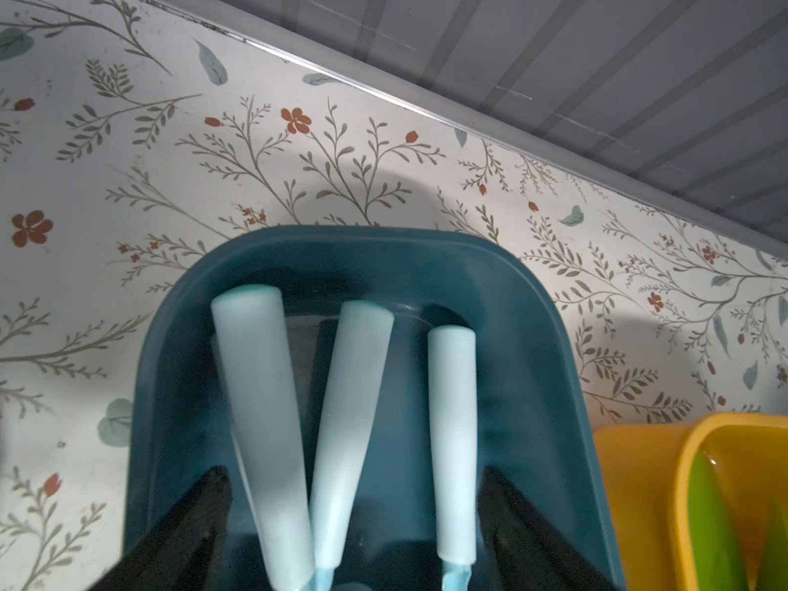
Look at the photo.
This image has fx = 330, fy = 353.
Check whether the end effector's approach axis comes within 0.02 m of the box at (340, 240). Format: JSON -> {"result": false}
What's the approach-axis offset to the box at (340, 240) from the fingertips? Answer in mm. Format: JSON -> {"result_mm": 58}
